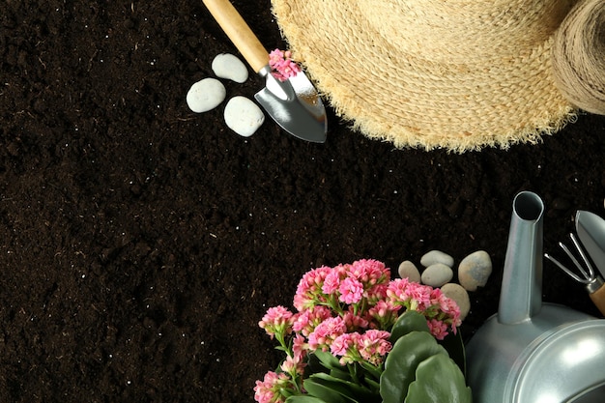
Quick check: width of the small white stone @ (244, 116)?
a) 7.2 centimeters
b) 4.1 centimeters
c) 2.4 centimeters
b

How wide is the grey stone @ (475, 271) from the gripper's point of view?
a) 5.9 centimeters
b) 9.7 centimeters
c) 3.6 centimeters
c

Tell me how far into the scene the grey stone @ (475, 271) sits, measured from the camera.
a) 121.3 centimeters
b) 62.0 centimeters
a

I'm wondering how far the watering can spout @ (523, 261) is from the small white stone @ (244, 116).
a) 63.3 centimeters
b) 42.6 centimeters
c) 28.7 centimeters
b

what's the real distance the grey stone @ (475, 271) to the green leaf @ (408, 325)
a) 63.7 centimeters
b) 29.8 centimeters
b

i need the depth for the small white stone @ (244, 116)
a) 69.5 centimeters
b) 230.3 centimeters
c) 38.2 centimeters
d) 126.5 centimeters
d

Quick check: width of the watering can spout?
a) 7.0 centimeters
b) 0.7 centimeters
c) 1.5 centimeters
d) 3.3 centimeters
d

